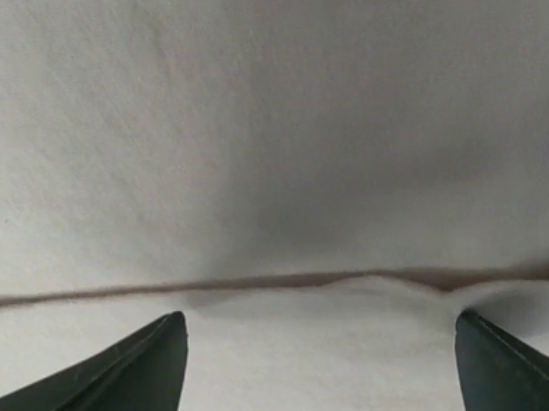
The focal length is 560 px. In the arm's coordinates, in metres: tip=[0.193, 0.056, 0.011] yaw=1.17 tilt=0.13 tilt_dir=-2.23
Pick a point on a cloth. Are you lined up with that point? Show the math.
Cloth: pixel (121, 103)
Where the gripper would land: (322, 307)
Gap right in the picture ≈ -0.040 m
Gap up in the picture ≈ 0.063 m
Picture right, in the arm's axes = (cos(yaw), sin(yaw)) = (cos(1.17), sin(1.17)) = (0.390, 0.921)
Picture up, in the arm's axes = (-sin(yaw), cos(yaw)) = (-0.921, 0.390)
Move = gap right × picture right + gap up × picture up = -0.040 × (0.390, 0.921) + 0.063 × (-0.921, 0.390) = (-0.074, -0.012) m
Goal = tip + move = (0.193, 0.056) + (-0.074, -0.012) = (0.119, 0.044) m
Distance to move = √((-0.074)² + (-0.012)²) = 0.075 m
Lined up (within 0.02 m)? 0.075 ≥ 0.02, so no
